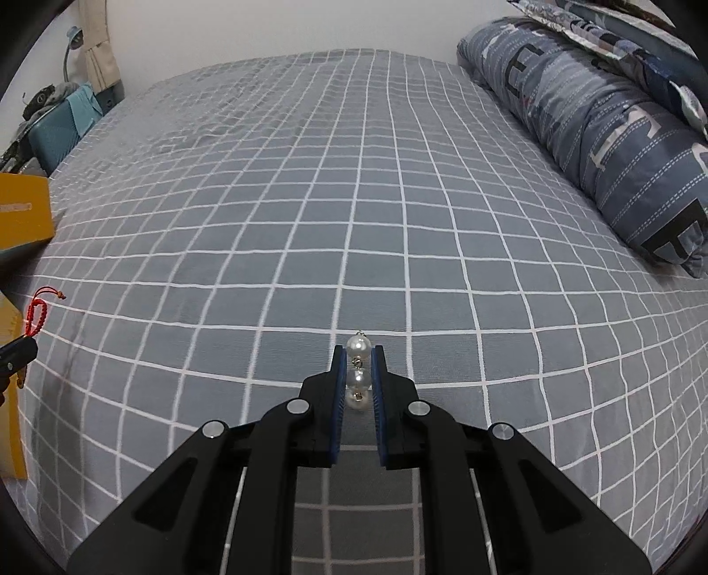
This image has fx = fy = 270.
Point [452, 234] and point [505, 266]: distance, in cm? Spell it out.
Six centimetres.
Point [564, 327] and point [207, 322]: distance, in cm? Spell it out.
Twenty-eight centimetres.
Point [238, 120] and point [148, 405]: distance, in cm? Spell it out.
Fifty-two centimetres.
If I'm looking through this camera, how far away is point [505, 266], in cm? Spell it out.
Twenty-two centimetres.
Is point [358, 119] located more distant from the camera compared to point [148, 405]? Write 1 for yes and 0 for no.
1
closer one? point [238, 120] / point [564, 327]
Point [564, 327].
